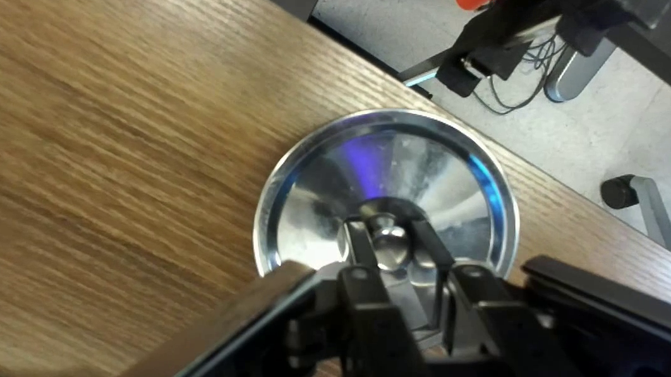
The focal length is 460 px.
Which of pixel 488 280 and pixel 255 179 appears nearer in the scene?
pixel 488 280

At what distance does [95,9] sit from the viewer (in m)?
0.168

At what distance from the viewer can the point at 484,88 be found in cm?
93.2

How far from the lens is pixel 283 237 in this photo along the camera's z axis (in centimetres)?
17.5

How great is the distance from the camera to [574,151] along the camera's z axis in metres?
0.973

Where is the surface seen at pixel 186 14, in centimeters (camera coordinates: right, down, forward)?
(-5.6, -6.5, 17.3)

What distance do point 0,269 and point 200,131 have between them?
92mm

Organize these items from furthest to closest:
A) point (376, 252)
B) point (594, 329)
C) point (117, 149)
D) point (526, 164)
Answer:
point (526, 164)
point (117, 149)
point (376, 252)
point (594, 329)

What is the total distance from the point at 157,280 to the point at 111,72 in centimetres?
8.1

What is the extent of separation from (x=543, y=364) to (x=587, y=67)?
99.1 cm

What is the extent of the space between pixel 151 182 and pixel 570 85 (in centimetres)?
94.4

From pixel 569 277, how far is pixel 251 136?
0.387 ft

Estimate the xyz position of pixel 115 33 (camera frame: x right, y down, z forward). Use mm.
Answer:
(-81, -57, 169)

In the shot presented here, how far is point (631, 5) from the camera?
142 millimetres

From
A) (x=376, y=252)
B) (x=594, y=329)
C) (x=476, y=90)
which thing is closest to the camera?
(x=594, y=329)

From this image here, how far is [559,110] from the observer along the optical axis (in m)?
0.964

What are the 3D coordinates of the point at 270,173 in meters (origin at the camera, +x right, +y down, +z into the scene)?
(-0.026, -0.006, 0.182)

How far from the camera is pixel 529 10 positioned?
0.205m

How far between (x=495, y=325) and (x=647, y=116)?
3.575ft

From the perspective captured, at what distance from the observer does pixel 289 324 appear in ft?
0.341

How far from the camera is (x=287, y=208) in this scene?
0.571ft

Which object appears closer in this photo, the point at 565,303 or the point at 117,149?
the point at 565,303
